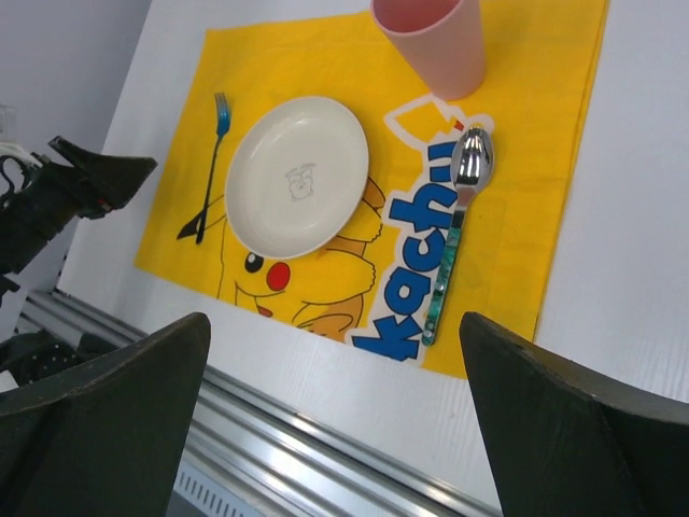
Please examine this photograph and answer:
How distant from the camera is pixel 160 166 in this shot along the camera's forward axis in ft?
2.132

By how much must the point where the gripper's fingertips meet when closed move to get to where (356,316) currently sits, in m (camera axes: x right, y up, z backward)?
(0.017, -0.037, -0.297)

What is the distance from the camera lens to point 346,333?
44.9 centimetres

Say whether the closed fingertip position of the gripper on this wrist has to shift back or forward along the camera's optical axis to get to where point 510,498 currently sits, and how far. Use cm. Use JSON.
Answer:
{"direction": "back", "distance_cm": 4.2}

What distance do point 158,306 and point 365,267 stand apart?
12.77 inches

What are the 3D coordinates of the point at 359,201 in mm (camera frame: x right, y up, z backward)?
(15, 63, -444)

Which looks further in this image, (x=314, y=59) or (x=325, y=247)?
(x=314, y=59)

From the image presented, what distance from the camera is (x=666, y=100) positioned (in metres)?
0.350

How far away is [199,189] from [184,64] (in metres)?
0.233

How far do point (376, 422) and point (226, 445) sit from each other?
19.7 cm

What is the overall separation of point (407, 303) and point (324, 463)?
0.615 feet

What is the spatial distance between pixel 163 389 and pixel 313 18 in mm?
571

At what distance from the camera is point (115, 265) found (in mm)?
660

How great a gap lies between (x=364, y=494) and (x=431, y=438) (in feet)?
0.295

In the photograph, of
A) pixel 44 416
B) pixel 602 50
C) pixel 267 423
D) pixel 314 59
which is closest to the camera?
pixel 44 416

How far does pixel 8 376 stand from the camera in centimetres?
47.2

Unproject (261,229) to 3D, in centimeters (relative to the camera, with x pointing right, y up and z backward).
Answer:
(-10.2, 4.0, -51.8)

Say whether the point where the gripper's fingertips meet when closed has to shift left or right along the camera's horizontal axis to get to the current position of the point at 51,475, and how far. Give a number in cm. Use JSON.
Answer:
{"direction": "left", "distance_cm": 4.4}

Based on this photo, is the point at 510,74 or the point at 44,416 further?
the point at 510,74

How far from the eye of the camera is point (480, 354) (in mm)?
130

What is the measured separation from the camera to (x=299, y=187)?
509 millimetres

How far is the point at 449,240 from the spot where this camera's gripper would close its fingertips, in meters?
0.282

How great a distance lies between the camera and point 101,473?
0.270ft

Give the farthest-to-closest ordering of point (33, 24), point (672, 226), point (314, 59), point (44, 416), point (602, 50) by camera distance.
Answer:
point (33, 24), point (314, 59), point (602, 50), point (672, 226), point (44, 416)

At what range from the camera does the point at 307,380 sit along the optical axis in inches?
18.20

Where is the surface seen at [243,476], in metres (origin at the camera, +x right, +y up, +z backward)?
(-0.114, -0.244, -0.476)

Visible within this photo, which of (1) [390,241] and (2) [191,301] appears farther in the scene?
(2) [191,301]
